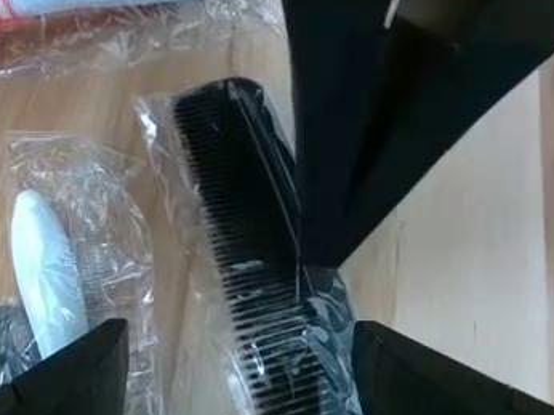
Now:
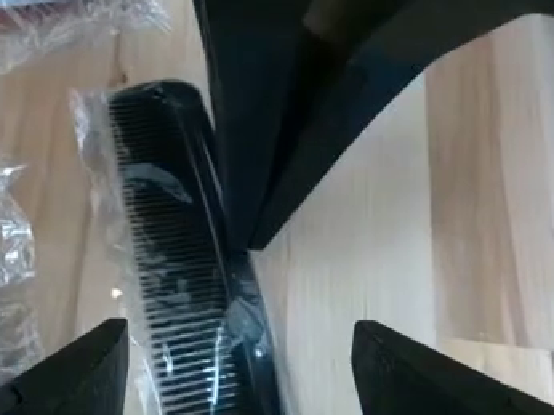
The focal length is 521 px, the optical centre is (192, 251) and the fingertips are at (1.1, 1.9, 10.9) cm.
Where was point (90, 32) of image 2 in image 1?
[207, 32]
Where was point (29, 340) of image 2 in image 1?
[147, 333]
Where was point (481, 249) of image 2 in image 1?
out of view
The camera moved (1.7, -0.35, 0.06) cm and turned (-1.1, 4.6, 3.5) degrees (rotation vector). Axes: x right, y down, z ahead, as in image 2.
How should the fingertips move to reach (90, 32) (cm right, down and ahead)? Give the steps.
Same point in image 1: (207, 32)
Lens distortion: small
With the camera's turn undone = (207, 32) rotated by (1.1, -4.6, -3.5) degrees = (151, 20)
Parallax in x = 151 - 90 = 61 px
Pixels from centre = 151 - 192 = -41 px
Depth = (focal length * move right - pixels from centre * move ahead) / parallax = (521 * 1.7 - (-41) * 0.06) / 61 = (885.7 - (-2.46)) / 61 = 888.16 / 61 = 14.6 cm
Right of the camera = (x - centre x) * depth / focal length = (90 - 192) * 14.6 / 521 = -2.9 cm
Down from the camera = (y - centre y) * depth / focal length = (32 - 251) * 14.6 / 521 = -6.1 cm
From the fingertips = (right, down, depth) - fingertips = (-2.9, -6.1, 14.6) - (1.1, 1.9, 10.9) = (-4.0, -8.0, 3.7) cm
Between the fingers? no
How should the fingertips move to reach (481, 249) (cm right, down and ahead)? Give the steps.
Same point in image 1: out of view, so can't triangulate
Depth by eye ~ 15.4 cm
Right of the camera = (x - centre x) * depth / focal length = (481 - 192) * 15.4 / 521 = 8.5 cm
Down from the camera = (y - centre y) * depth / focal length = (249 - 251) * 15.4 / 521 = -0.1 cm
From the fingertips = (right, down, depth) - fingertips = (8.5, -0.1, 15.4) - (1.1, 1.9, 10.9) = (7.4, -2.0, 4.5) cm
Between the fingers? no
